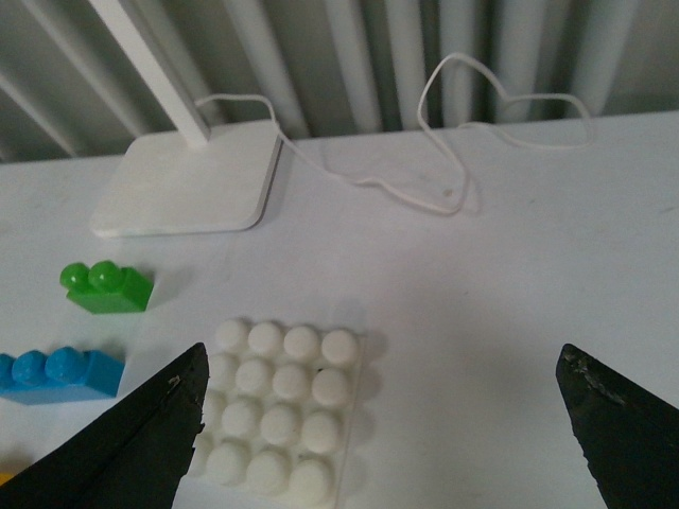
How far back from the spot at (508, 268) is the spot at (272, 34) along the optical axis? Close to 0.090 metres.
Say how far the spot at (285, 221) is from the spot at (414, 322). It's about 0.175 metres.
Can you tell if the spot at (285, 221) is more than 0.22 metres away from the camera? yes
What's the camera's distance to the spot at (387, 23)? Roughly 0.415 metres.
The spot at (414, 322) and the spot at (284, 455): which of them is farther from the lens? the spot at (414, 322)
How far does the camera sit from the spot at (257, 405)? Close to 0.315 metres.
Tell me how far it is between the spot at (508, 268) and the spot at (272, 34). roughly 0.336 metres
